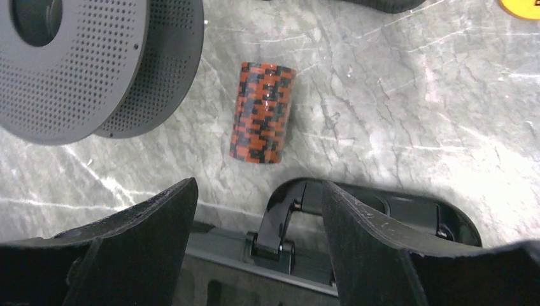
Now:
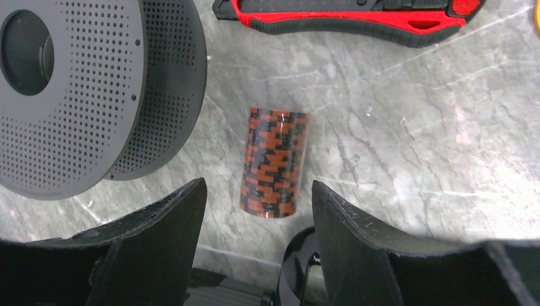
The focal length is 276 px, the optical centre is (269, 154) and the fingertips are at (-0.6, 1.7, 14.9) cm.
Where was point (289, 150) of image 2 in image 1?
[275, 101]
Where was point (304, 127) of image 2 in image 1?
[290, 81]
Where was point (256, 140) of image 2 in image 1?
[245, 91]
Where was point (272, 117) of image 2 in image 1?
[260, 70]
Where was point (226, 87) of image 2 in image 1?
[221, 49]
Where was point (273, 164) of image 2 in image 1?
[260, 113]
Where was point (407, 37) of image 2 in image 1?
[383, 2]
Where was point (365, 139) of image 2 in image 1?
[345, 98]
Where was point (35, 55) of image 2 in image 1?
[43, 12]
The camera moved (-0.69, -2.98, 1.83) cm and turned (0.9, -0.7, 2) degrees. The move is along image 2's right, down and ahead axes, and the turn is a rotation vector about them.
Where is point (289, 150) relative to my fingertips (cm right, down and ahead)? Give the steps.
Match in image 1: (275, 101)
Lens distortion: small
With the camera's turn undone = (275, 101) rotated by (-0.9, 0.7, -2) degrees = (277, 105)
Shift in y = 105 - 150 = -45 px
Pixels from centre = 105 - 154 = -49 px
Depth = (focal length * move down - pixels from centre * move ahead) / shift = (276 * (-2.98) - (-49) * 1.83) / (-45) = (-822.48 - (-89.67)) / (-45) = -732.81 / (-45) = 16.3 cm
Right of the camera = (x - centre x) * depth / focal length = (289 - 269) * 16.3 / 276 = 1.2 cm
Down from the camera = (y - centre y) * depth / focal length = (150 - 154) * 16.3 / 276 = -0.2 cm
Offset = (right, down, depth) - fingertips = (1.2, -0.2, 16.3) - (-0.6, 1.7, 14.9) = (1.8, -1.9, 1.4) cm
Between the fingers? no
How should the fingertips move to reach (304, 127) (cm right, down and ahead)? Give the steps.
Match in image 1: (290, 81)
Lens distortion: small
With the camera's turn undone = (290, 81) rotated by (-0.9, 0.7, -2) degrees = (291, 85)
Shift in y = 85 - 127 = -42 px
Pixels from centre = 85 - 154 = -69 px
Depth = (focal length * move down - pixels from centre * move ahead) / shift = (276 * (-2.98) - (-69) * 1.83) / (-42) = (-822.48 - (-126.27)) / (-42) = -696.21 / (-42) = 16.6 cm
Right of the camera = (x - centre x) * depth / focal length = (304 - 269) * 16.6 / 276 = 2.1 cm
Down from the camera = (y - centre y) * depth / focal length = (127 - 154) * 16.6 / 276 = -1.6 cm
Offset = (right, down, depth) - fingertips = (2.1, -1.6, 16.6) - (-0.6, 1.7, 14.9) = (2.7, -3.3, 1.7) cm
Between the fingers? no
